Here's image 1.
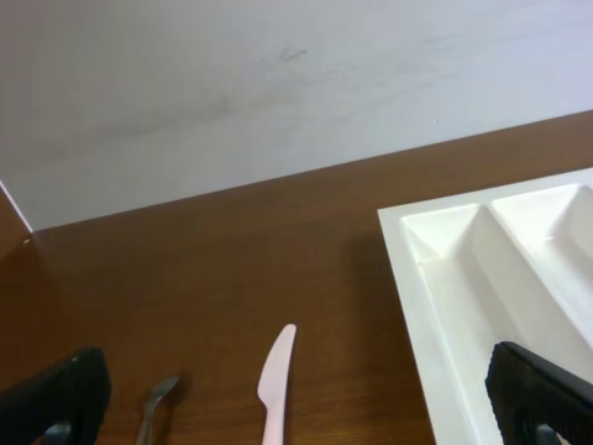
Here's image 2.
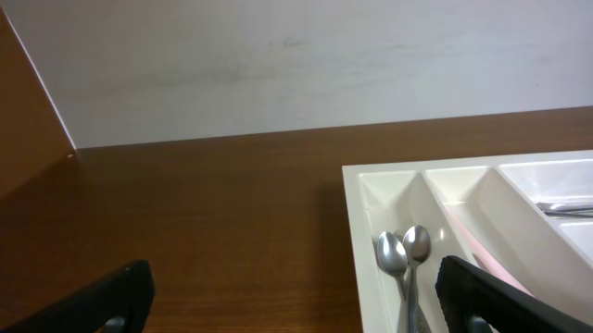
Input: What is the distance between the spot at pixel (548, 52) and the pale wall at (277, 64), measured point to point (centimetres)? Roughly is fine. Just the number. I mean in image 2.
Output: 49
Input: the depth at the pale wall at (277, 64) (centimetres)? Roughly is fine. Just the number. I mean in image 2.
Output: 56
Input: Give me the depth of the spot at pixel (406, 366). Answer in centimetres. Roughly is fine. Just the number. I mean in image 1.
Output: 28
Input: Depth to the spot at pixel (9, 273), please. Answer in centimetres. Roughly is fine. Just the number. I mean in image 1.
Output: 57
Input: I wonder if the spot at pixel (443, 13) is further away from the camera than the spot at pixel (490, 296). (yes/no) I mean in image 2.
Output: Yes.
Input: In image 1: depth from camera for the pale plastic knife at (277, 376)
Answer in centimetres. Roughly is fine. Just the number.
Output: 30
